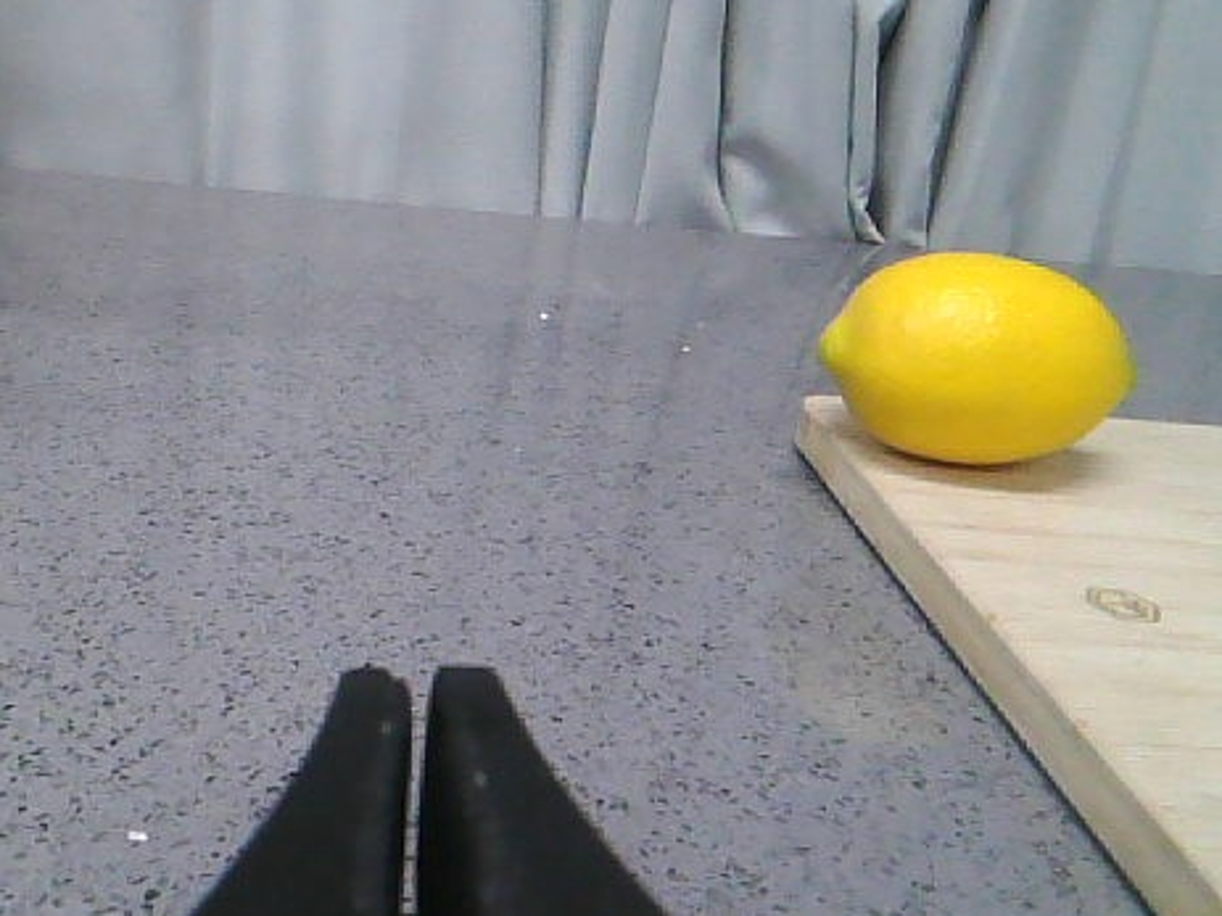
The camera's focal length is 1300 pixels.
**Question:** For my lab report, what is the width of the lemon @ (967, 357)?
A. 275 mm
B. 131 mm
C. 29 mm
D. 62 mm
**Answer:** D

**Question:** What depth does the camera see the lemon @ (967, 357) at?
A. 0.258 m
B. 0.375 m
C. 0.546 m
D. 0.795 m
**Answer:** B

